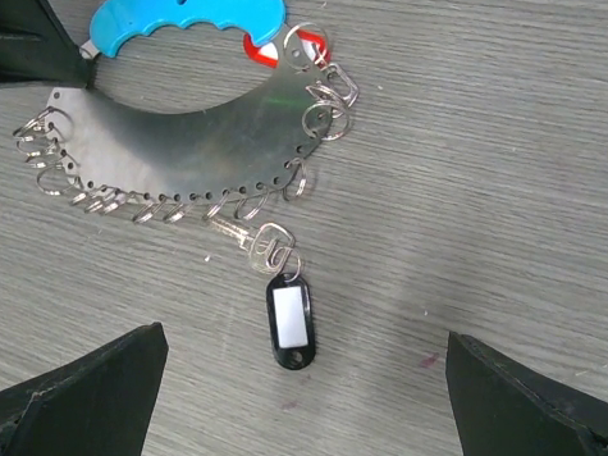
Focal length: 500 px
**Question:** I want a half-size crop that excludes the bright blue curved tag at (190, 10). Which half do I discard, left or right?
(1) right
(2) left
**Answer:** (2) left

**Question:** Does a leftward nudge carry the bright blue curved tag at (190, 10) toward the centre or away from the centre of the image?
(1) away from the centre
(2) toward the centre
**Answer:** (1) away from the centre

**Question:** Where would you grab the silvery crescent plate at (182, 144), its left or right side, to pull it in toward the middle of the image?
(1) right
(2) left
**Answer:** (1) right

